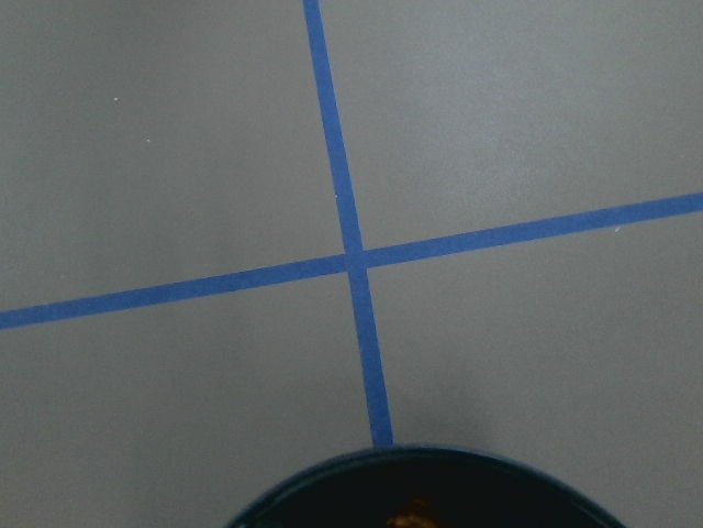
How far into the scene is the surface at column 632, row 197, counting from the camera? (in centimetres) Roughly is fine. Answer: 27 centimetres
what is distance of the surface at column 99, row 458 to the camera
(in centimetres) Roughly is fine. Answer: 25 centimetres
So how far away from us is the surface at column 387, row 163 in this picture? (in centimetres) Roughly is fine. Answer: 29 centimetres
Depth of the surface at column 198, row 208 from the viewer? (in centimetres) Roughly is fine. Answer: 29 centimetres
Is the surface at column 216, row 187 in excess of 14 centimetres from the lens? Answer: yes
